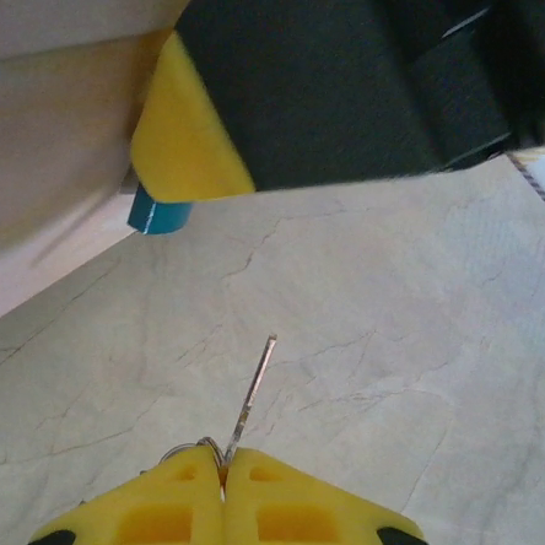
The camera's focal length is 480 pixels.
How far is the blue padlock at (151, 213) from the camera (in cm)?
13.3
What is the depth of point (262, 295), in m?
0.249
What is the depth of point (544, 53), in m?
0.061
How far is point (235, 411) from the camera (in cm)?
20.9
